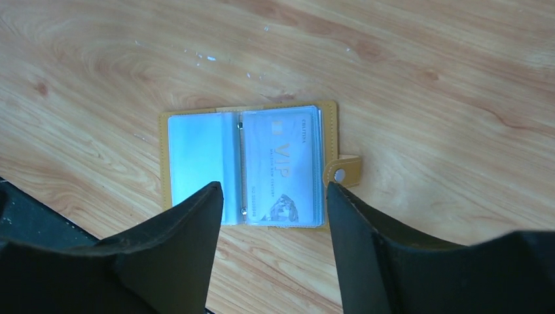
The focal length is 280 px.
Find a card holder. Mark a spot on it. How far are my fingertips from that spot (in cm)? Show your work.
Where the fingertips would meet: pixel (263, 189), depth ≈ 14.9 cm
Card holder: pixel (260, 148), depth ≈ 22.8 cm
Ahead = object depth − fingertip depth = 22.8 − 14.9 = 7.9 cm
Right of the fingertips ≈ -0.5 cm
Down from the fingertips ≈ -2.3 cm
Distance = √(ahead² + right² + down²) = √(7.9² + (-0.5)² + (-2.3)²) = 8.2 cm
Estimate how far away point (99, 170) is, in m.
0.282
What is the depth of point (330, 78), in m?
0.220
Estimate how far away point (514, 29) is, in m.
0.188
